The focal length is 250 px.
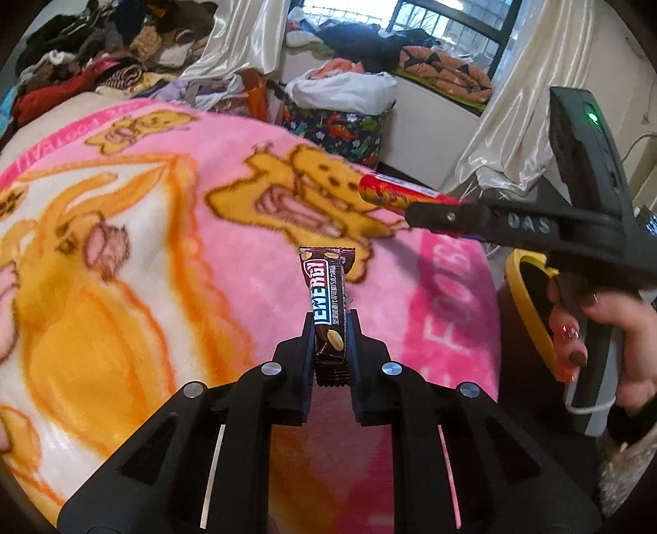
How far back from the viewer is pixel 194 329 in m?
0.127

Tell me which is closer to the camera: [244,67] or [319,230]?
[319,230]

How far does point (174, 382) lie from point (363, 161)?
1.193 meters

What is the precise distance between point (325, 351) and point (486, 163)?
1.363 meters

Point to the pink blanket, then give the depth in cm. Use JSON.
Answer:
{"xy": [230, 255], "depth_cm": 18.5}

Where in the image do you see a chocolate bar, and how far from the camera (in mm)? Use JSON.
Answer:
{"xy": [328, 304], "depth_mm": 115}

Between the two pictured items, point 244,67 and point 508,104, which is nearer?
point 508,104

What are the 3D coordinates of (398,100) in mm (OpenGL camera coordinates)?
(393, 906, -1183)

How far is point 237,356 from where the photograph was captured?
0.129 metres

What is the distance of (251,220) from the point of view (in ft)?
0.720

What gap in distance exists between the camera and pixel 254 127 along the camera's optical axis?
0.350m

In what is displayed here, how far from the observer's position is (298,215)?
0.804 feet

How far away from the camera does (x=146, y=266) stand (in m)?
0.141

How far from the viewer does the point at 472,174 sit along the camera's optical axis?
1.103 metres

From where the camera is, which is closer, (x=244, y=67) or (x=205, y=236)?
(x=205, y=236)

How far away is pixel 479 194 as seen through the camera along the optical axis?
106.5cm

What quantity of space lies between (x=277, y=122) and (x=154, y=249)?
151.8 centimetres

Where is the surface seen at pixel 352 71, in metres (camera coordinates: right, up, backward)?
(0.107, 0.844, -0.895)

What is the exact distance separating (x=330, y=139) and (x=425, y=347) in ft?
3.462
